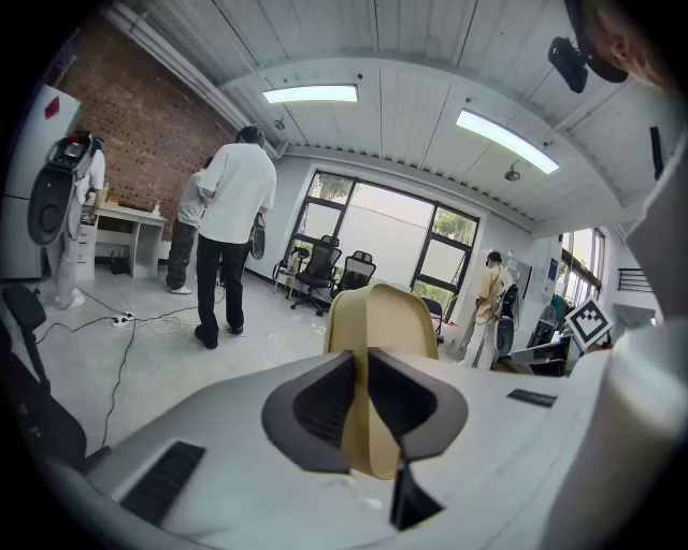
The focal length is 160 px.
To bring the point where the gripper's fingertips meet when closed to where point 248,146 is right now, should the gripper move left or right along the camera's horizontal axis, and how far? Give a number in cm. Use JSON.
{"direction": "left", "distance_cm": 68.0}

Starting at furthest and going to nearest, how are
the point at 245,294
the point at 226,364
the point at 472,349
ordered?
the point at 245,294 > the point at 472,349 > the point at 226,364

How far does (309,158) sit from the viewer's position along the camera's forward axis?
9.100ft

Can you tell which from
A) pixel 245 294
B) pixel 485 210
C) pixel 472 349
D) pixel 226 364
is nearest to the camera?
pixel 226 364

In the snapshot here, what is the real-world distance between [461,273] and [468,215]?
44.64 inches

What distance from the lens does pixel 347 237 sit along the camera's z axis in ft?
9.815

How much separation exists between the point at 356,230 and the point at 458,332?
2.481m

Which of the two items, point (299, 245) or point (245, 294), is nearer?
point (245, 294)

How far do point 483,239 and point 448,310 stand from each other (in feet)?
4.712

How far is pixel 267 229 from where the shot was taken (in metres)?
2.871

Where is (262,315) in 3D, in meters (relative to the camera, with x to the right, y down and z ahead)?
(-1.026, 0.512, 1.666)

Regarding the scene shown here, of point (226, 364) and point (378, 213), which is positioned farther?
point (378, 213)

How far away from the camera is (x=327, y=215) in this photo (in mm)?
3051

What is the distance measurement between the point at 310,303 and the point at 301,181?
7.508 ft

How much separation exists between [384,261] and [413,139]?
2.011 m

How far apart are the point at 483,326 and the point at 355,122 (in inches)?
123.19

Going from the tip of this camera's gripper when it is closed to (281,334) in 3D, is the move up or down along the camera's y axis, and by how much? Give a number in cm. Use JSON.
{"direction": "down", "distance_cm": 57.9}

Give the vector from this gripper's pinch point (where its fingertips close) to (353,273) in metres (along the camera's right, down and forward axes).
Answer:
(-0.009, -0.006, 2.380)

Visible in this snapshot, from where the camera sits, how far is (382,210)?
9.533 ft

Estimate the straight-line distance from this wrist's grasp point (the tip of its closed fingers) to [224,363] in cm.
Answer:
125.1

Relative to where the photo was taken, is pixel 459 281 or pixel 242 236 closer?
pixel 242 236

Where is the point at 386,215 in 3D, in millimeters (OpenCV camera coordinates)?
(615, -1023, 2893)

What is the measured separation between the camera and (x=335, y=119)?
72.06 inches

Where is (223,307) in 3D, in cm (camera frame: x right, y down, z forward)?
(-138.9, 40.1, 143.6)

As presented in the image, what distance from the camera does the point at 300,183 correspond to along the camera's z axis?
2794 millimetres

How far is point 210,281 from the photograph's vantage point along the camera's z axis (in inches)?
33.49

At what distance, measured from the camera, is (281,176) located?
2.826 m
